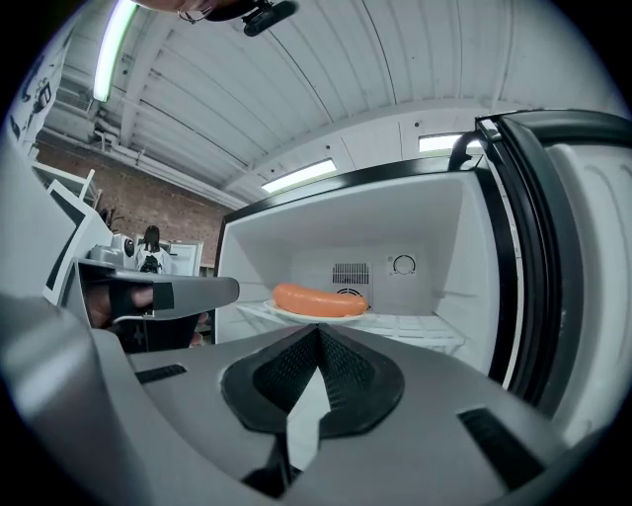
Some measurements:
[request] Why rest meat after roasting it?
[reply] Resting lets the juices settle back into the meat, so fewer run out when it's cut.
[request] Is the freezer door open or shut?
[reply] The freezer door is open.
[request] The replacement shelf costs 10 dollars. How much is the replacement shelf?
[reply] 10 dollars.
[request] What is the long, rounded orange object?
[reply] A sausage, possibly a toy one.
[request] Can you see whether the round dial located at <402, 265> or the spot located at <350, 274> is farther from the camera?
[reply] the spot located at <350, 274>
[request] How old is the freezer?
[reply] I can't tell its age from the photo.
